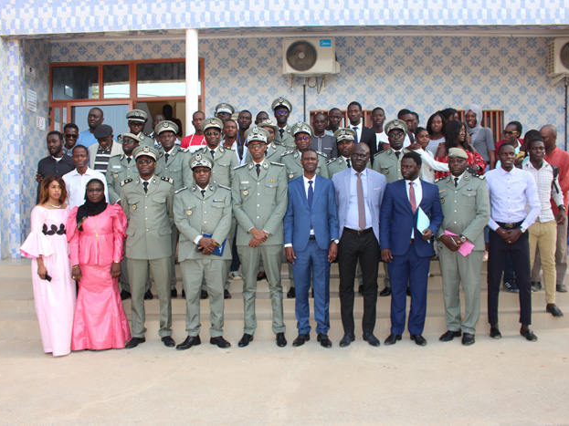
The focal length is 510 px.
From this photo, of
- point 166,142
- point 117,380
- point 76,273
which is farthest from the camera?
point 166,142

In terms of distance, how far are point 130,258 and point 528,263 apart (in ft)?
13.5

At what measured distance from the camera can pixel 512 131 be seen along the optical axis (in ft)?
22.2

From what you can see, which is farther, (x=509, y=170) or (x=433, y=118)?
(x=433, y=118)

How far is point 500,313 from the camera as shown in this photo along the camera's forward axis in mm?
5792

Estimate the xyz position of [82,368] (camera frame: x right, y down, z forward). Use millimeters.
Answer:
(-1831, 1408, 4621)

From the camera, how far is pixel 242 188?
210 inches

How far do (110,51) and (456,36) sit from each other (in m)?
5.95

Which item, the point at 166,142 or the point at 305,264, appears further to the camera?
the point at 166,142

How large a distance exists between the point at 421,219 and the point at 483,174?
1180 mm

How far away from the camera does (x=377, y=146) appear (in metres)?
6.91

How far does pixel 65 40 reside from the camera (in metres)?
8.88

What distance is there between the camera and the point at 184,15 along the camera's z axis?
279 inches

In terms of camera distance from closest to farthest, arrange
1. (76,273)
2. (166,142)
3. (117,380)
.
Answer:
(117,380) < (76,273) < (166,142)

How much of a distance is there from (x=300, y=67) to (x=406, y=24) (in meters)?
2.12

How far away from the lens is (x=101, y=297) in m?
5.18

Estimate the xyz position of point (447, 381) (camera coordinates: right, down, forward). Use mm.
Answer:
(1320, 1365, 4161)

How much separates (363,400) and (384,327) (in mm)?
1766

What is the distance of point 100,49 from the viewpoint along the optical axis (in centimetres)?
912

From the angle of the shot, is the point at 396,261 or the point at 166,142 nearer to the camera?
the point at 396,261

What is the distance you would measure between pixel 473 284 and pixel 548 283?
1167 mm

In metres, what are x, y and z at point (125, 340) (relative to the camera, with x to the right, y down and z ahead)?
(-1.64, 1.32, 5.28)

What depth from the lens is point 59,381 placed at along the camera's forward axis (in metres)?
4.28
